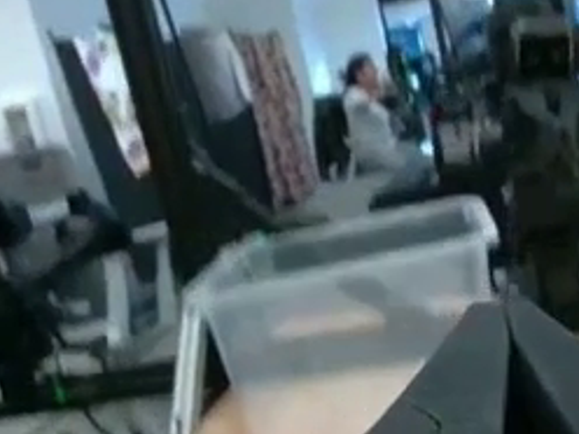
Which is nearer in depth, point x=211, y=393 or point x=521, y=402?
1. point x=521, y=402
2. point x=211, y=393
1. point x=521, y=402
Pick the farther one: point x=302, y=178 or point x=479, y=253.
1. point x=302, y=178
2. point x=479, y=253
1. point x=302, y=178
Compute the depth of point x=234, y=213 in camera coordinates.
1. 798mm
2. 382mm
1. 798mm
Need the closer of point x=430, y=183 and point x=384, y=327 to the camera.
1. point x=384, y=327
2. point x=430, y=183
1. point x=384, y=327
